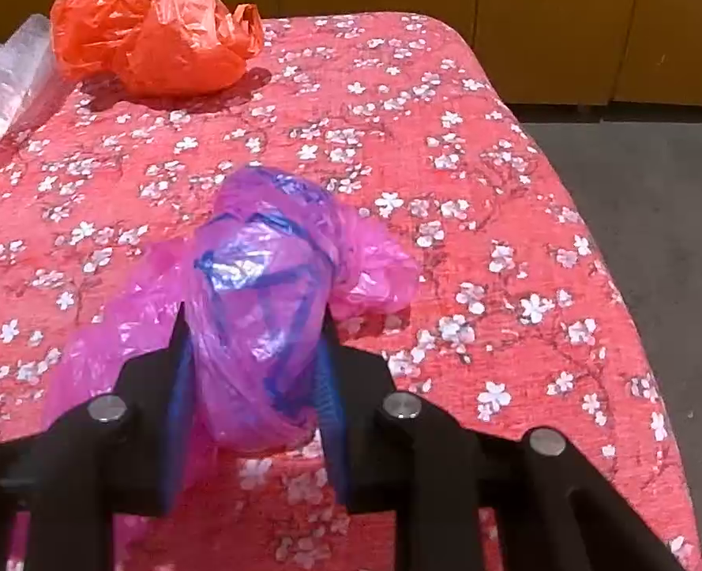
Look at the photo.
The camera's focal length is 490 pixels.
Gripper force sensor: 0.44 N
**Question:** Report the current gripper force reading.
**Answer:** The gripper force sensor reads 0.44 N.

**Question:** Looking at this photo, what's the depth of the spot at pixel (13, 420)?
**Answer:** Around 133 mm

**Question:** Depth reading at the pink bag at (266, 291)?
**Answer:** Around 97 mm

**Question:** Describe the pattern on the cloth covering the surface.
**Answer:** white blossoms on branches

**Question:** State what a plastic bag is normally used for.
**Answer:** carrying or holding items

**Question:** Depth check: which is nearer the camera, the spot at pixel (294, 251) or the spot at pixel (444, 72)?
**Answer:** The spot at pixel (294, 251)

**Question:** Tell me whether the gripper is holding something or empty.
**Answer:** holding something

